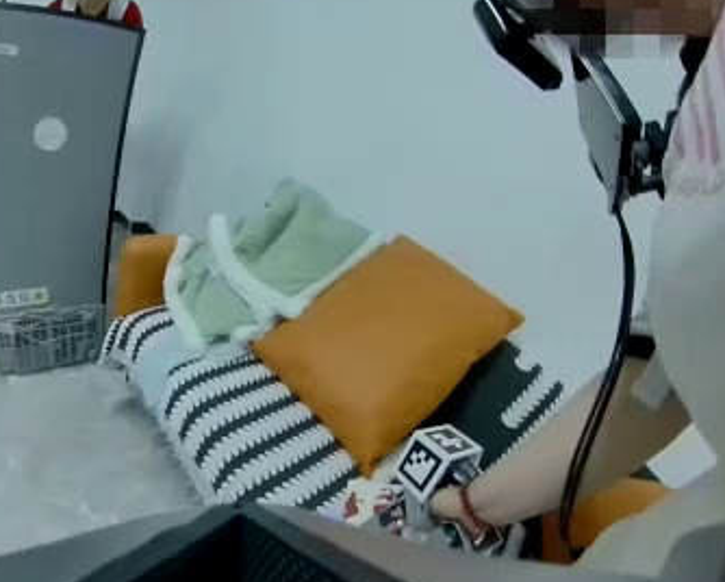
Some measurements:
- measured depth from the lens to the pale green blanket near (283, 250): 75.2 centimeters.
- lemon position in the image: Can't see any lemon.
